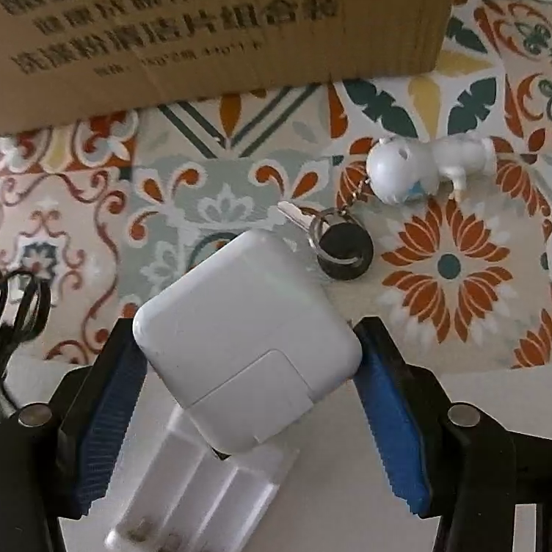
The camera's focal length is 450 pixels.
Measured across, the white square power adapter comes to 4.1 cm.
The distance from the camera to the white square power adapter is 9.5 cm.
